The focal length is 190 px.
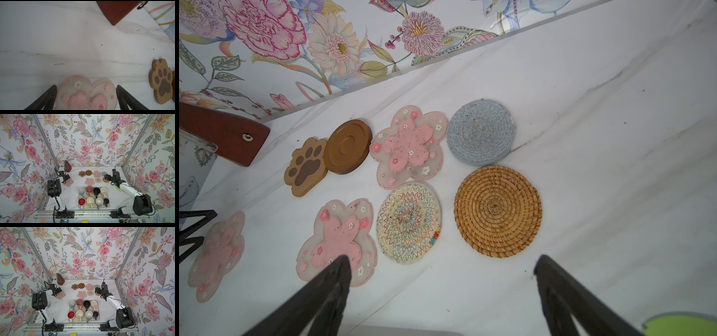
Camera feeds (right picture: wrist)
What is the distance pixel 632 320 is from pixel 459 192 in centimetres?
19.7

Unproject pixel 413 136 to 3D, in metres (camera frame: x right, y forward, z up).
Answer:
(-0.048, 0.333, 0.037)

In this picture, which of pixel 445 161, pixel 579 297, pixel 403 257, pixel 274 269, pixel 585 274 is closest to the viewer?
pixel 579 297

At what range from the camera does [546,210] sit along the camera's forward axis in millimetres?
223

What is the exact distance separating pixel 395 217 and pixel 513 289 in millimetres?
174

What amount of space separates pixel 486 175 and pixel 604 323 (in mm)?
203

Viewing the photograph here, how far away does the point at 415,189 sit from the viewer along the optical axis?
28.9 centimetres

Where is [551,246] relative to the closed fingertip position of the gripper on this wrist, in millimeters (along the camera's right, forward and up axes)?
(124, 115, -41)

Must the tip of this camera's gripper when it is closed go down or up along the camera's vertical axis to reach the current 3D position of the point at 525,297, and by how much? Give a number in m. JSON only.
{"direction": "down", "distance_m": 0.088}

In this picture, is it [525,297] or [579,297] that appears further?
[525,297]

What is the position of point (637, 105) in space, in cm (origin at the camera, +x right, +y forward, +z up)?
(24.3, 23.2, 6.1)

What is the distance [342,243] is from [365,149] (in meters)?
0.155

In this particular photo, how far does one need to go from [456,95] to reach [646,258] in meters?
0.301

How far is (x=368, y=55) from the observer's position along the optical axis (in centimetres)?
42.9

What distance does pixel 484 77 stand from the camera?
1.084 ft

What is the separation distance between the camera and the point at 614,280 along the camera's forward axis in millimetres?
182

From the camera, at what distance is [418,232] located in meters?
0.262

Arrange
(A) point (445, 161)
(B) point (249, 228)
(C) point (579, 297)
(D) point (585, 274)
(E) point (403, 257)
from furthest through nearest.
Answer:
1. (B) point (249, 228)
2. (A) point (445, 161)
3. (E) point (403, 257)
4. (D) point (585, 274)
5. (C) point (579, 297)

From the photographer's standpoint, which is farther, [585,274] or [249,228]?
[249,228]

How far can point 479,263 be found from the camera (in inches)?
8.92

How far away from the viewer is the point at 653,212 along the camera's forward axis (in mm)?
191

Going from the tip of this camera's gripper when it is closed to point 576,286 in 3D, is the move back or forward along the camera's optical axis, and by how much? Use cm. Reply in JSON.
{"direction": "back", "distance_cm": 2.4}

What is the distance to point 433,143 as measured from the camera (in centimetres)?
31.2

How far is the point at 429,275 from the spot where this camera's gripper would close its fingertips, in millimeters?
172

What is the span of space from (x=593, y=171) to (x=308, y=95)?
2.134 ft

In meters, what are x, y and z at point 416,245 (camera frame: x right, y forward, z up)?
(-0.033, 0.256, -0.110)

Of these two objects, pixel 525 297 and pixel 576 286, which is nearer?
pixel 576 286
